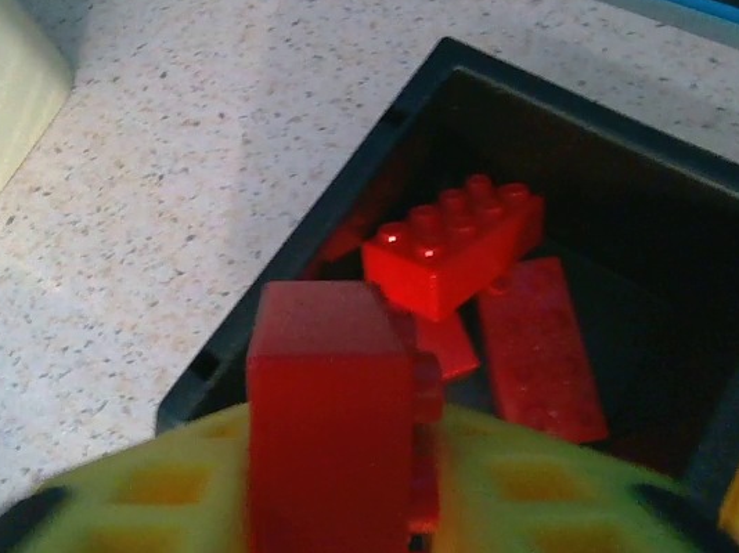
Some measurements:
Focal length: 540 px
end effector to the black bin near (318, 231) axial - 70 millimetres
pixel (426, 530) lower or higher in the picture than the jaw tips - lower
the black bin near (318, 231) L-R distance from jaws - left: 7 millimetres
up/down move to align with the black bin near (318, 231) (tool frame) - up: 3 millimetres
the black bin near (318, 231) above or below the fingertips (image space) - above
